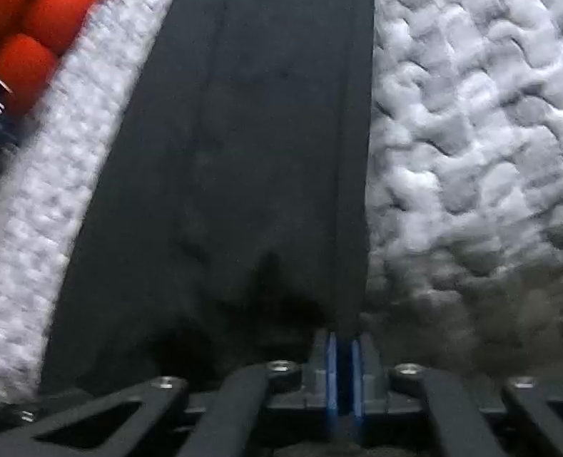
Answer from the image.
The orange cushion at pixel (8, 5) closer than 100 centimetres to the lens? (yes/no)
yes
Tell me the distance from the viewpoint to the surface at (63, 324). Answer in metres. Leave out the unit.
0.284
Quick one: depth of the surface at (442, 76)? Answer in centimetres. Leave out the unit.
21.6
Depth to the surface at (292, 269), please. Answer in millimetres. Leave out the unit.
208
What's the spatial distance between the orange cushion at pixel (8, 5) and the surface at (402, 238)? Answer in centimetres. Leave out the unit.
72.0
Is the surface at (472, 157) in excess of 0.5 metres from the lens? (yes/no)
no
